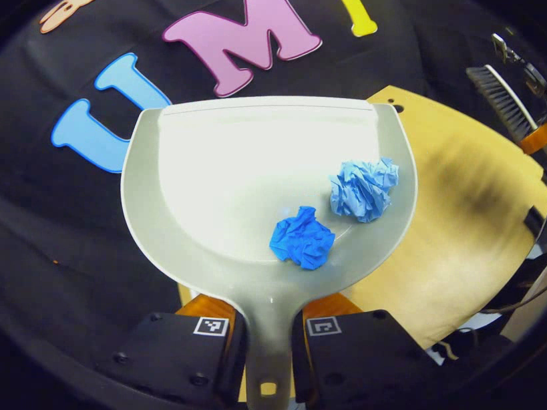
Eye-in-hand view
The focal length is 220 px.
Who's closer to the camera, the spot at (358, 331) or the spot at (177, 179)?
The spot at (358, 331).
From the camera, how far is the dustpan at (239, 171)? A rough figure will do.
About 13 centimetres.
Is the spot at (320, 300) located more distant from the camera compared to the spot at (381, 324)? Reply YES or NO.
YES.
